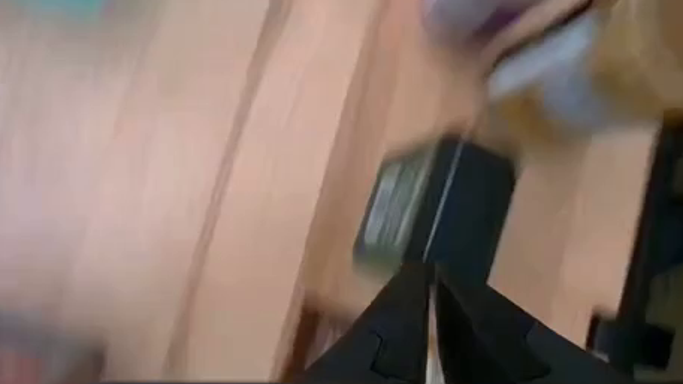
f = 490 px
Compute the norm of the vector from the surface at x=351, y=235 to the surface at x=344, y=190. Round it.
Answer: 2 cm.
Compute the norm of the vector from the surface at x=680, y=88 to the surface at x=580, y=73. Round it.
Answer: 3 cm.
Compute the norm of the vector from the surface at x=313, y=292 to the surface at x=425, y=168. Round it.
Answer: 9 cm.
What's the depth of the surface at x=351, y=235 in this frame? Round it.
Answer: 24 cm.
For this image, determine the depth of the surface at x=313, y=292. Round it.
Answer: 23 cm.
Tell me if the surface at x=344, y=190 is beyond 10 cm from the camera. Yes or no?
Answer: Yes.
